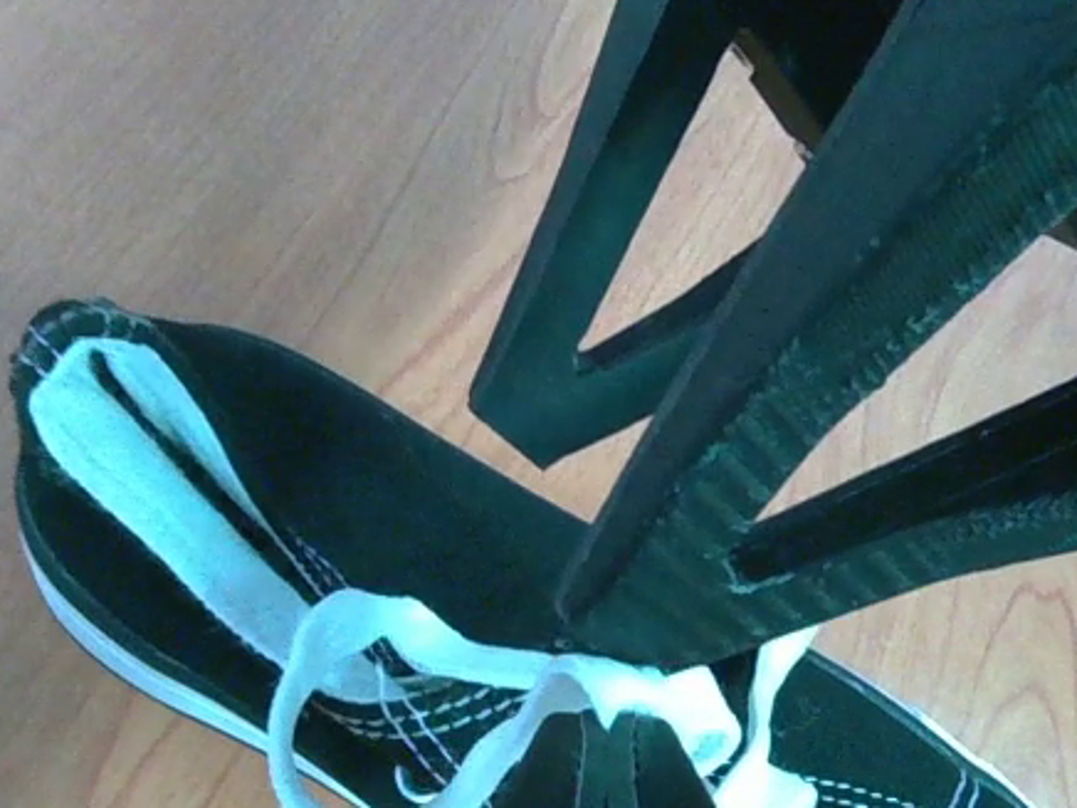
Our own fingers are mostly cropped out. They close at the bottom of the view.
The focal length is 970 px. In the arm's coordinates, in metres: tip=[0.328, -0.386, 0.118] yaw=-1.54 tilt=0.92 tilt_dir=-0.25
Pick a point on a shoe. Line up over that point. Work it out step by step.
Shoe: pixel (255, 539)
Going straight down, the gripper lands at: (608, 775)
Offset right in the picture: about -0.038 m
Offset up in the picture: about 0.038 m
Picture right, in the arm's axes = (cos(yaw), sin(yaw)) = (cos(-1.54), sin(-1.54)) = (0.031, -1.000)
Picture up, in the arm's axes = (-sin(yaw), cos(yaw)) = (1.000, 0.031)
Move = offset right * picture right + offset up * picture up = -0.038 * (0.031, -1.000) + 0.038 * (1.000, 0.031) = (0.037, 0.039) m
Target = tip + move = (0.328, -0.386) + (0.037, 0.039) = (0.365, -0.347) m
Distance to move = sqrt(0.037^2 + 0.039^2) = 0.054 m
Lined up before the move (within 0.02 m)? 0.054 >= 0.02, so no
